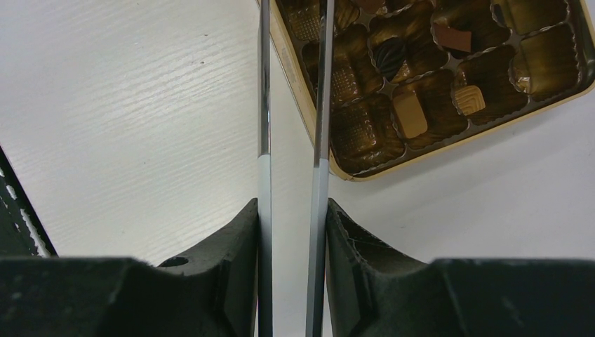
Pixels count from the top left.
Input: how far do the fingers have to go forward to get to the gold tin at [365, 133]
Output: Projected onto the approach axis, the distance from the fingertips to the gold tin at [365, 133] comes to 3.3 inches.
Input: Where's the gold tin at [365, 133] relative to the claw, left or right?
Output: Relative to the end effector, the gold tin at [365, 133] falls on the right.
